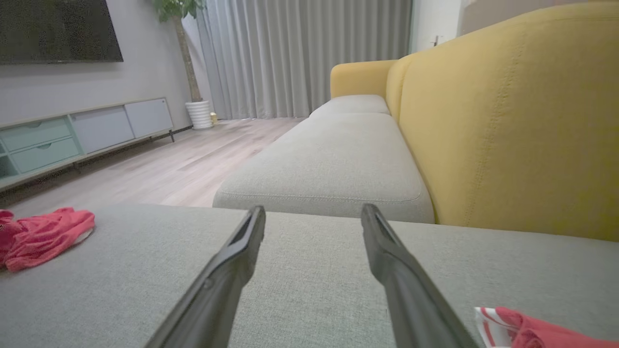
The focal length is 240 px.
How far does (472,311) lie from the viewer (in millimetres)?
217

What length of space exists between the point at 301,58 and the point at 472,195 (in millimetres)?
3566

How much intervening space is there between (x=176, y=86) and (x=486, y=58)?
12.044 feet

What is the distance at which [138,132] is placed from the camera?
7.579 feet

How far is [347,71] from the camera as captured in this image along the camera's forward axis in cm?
256.7

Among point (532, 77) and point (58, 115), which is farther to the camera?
point (58, 115)

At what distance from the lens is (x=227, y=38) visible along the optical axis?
347.9cm

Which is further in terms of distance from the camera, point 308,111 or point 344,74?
point 308,111

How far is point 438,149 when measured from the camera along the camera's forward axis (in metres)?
0.58

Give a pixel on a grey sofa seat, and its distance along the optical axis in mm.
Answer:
[338, 159], 675 mm

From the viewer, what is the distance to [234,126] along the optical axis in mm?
3440

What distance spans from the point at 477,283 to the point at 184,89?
3942 mm

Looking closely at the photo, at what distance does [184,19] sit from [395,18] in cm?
280.4

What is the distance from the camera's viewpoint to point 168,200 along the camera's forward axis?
1371 millimetres

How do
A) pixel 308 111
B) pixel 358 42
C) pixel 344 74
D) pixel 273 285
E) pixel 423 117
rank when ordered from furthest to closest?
pixel 308 111
pixel 358 42
pixel 344 74
pixel 423 117
pixel 273 285

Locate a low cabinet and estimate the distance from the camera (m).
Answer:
(72, 135), 1.771 m

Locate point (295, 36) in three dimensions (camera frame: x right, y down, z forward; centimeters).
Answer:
(-19.6, -220.0, 329.2)

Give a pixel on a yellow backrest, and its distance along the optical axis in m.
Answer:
(508, 121), 0.363 m

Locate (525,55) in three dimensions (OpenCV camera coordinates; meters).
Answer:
(0.317, -0.203, 0.334)

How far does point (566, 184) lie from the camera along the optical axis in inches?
14.45
